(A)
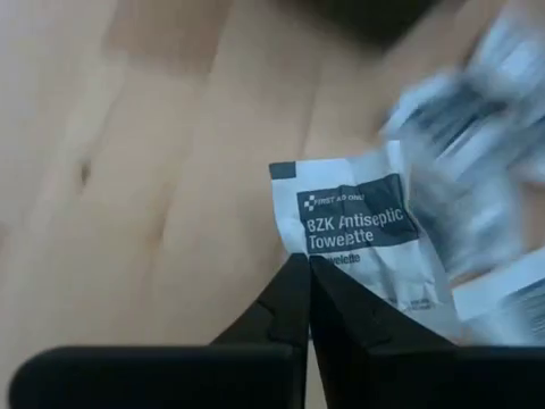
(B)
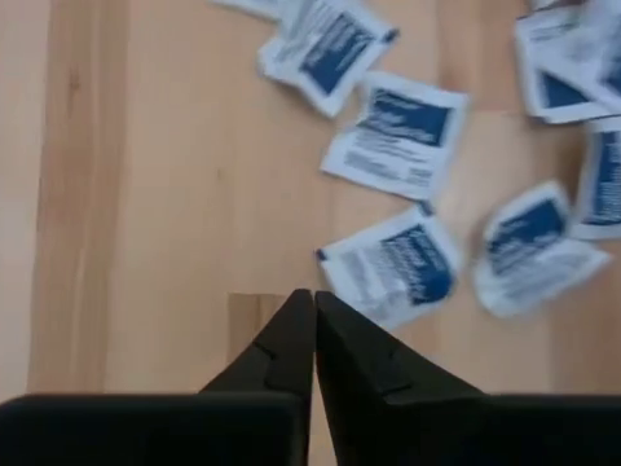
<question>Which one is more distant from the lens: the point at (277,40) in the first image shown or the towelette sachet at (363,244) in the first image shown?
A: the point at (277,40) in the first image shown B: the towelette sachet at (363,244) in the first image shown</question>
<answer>A</answer>
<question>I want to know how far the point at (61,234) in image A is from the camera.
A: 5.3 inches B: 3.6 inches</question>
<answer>A</answer>
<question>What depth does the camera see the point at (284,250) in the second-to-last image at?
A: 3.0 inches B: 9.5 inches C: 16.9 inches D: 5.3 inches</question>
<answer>D</answer>
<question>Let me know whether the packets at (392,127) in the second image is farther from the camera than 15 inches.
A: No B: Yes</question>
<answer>A</answer>
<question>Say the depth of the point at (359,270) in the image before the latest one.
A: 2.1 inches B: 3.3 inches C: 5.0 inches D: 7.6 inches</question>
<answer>C</answer>
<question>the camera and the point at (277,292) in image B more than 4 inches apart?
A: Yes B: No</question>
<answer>A</answer>
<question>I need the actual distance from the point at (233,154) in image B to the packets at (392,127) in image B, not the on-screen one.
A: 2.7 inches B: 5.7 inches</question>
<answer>A</answer>
